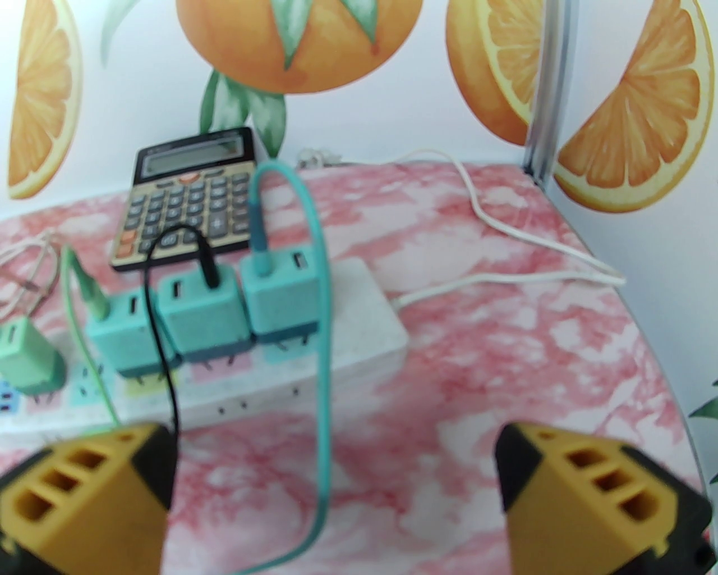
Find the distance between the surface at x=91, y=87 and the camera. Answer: 33.8 cm
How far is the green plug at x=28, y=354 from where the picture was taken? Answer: 14.3 cm
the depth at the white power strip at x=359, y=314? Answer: 21.2 cm
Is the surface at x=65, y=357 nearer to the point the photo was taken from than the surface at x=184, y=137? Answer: yes
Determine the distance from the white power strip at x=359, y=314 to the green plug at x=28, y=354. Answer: 19.3 cm
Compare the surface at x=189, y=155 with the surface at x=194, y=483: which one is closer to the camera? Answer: the surface at x=194, y=483
